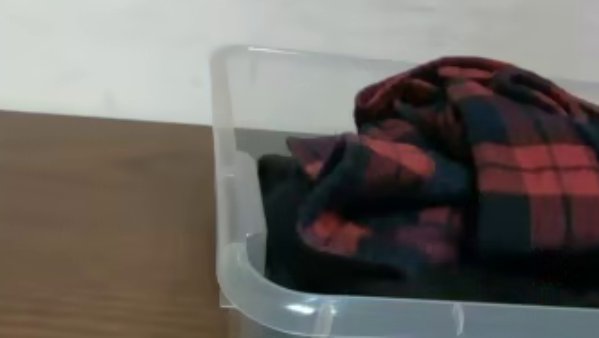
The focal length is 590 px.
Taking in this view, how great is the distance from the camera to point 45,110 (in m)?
0.58

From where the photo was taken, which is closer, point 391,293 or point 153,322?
point 391,293

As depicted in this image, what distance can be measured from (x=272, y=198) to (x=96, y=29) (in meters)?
0.37

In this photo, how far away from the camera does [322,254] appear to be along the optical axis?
0.24 meters

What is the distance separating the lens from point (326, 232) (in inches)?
9.75

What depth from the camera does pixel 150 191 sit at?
47.6 cm

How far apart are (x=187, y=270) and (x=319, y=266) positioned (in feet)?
0.58

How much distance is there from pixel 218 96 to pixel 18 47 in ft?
1.09

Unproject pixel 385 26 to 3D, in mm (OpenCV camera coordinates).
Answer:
(84, -142, 607)

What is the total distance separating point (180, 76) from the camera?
0.59 metres

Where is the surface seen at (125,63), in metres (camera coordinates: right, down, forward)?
(-0.174, -0.104, 0.574)

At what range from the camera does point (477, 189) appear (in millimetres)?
243

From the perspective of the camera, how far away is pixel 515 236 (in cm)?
23.8

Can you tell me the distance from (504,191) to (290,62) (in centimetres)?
20.9

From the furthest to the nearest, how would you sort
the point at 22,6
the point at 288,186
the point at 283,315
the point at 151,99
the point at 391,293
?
the point at 151,99, the point at 22,6, the point at 288,186, the point at 391,293, the point at 283,315

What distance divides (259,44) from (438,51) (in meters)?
0.18

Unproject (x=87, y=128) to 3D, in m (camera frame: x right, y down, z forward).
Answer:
(-0.211, -0.040, 0.565)

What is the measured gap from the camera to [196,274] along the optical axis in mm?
392

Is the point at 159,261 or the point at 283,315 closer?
the point at 283,315

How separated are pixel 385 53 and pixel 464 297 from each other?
0.42 m

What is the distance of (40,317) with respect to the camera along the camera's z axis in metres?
0.33

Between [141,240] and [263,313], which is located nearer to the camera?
[263,313]

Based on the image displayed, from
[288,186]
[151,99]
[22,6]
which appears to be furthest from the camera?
[151,99]
